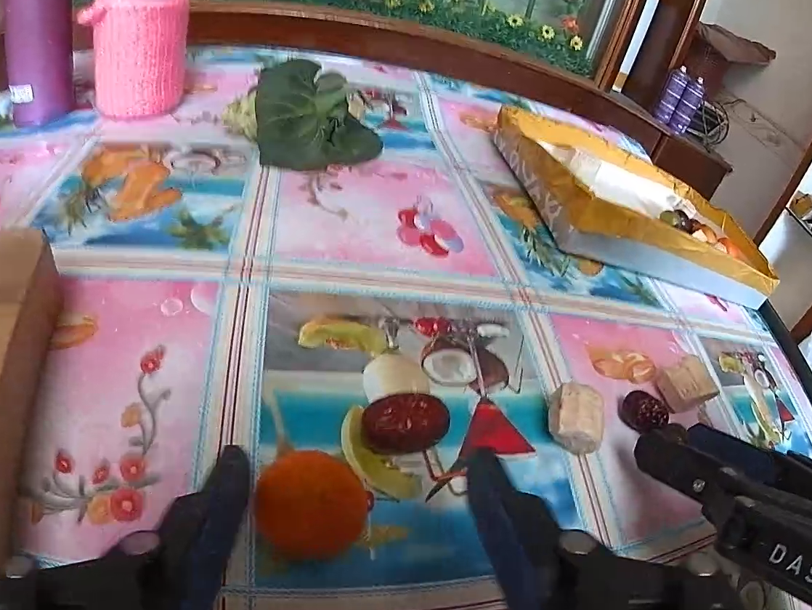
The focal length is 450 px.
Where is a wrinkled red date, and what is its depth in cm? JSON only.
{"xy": [407, 420], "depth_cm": 15.0}
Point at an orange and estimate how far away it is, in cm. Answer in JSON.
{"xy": [311, 504], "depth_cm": 11.7}
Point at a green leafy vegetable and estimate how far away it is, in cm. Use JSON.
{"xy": [313, 116], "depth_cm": 27.5}
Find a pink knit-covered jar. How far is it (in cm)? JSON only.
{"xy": [141, 6], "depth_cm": 22.8}
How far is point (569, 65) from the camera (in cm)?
109.3
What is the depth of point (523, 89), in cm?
110.7
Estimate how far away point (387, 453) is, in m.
0.152
